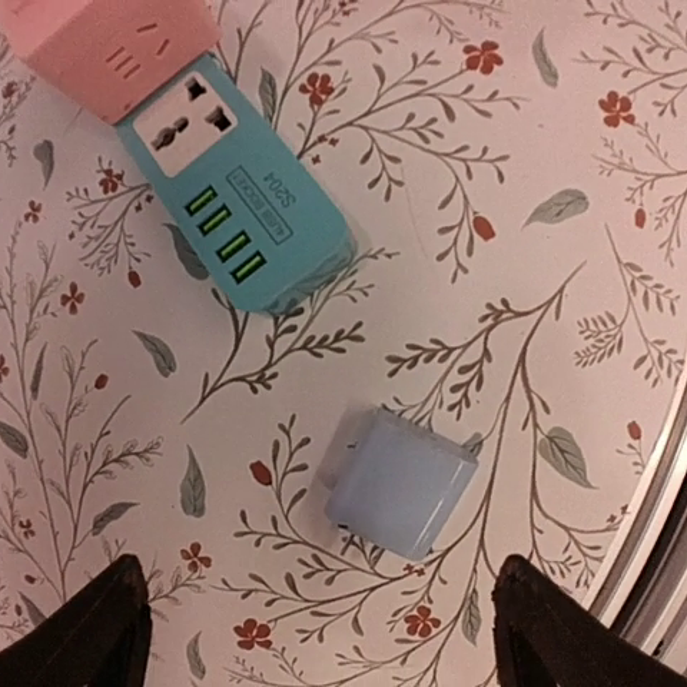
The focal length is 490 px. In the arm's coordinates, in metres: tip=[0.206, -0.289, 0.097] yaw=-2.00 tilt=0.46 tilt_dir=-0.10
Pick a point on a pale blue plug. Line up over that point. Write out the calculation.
Pale blue plug: at (401, 485)
Where the gripper would land: (353, 489)
Error right in the image ≈ 0.017 m
Error up in the image ≈ 0.002 m
Image right, in the arm's axes = (cos(yaw), sin(yaw)) = (cos(-2.00), sin(-2.00)) = (-0.416, -0.909)
Image up, in the arm's axes = (-sin(yaw), cos(yaw)) = (0.909, -0.416)
Move = error right × image right + error up × image up = 0.017 × (-0.416, -0.909) + 0.002 × (0.909, -0.416) = (-0.005, -0.016) m
New position = tip + move = (0.206, -0.289) + (-0.005, -0.016) = (0.201, -0.305) m
Length of the move = √((-0.005)² + (-0.016)²) = 0.017 m
Already lined up (within 0.02 m)? 0.017 < 0.02, so yes
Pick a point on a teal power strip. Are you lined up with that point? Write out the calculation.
Teal power strip: at (255, 215)
Where the gripper would land: (353, 489)
Error right in the image ≈ -0.033 m
Error up in the image ≈ 0.095 m
Image right, in the arm's axes = (cos(yaw), sin(yaw)) = (cos(-2.00), sin(-2.00)) = (-0.416, -0.909)
Image up, in the arm's axes = (-sin(yaw), cos(yaw)) = (0.909, -0.416)
Move = error right × image right + error up × image up = -0.033 × (-0.416, -0.909) + 0.095 × (0.909, -0.416) = (0.100, -0.010) m
New position = tip + move = (0.206, -0.289) + (0.100, -0.010) = (0.306, -0.299) m
Length of the move = √(0.100² + (-0.010)²) = 0.100 m
Lined up (within 0.02 m)? 0.100 ≥ 0.02, so no
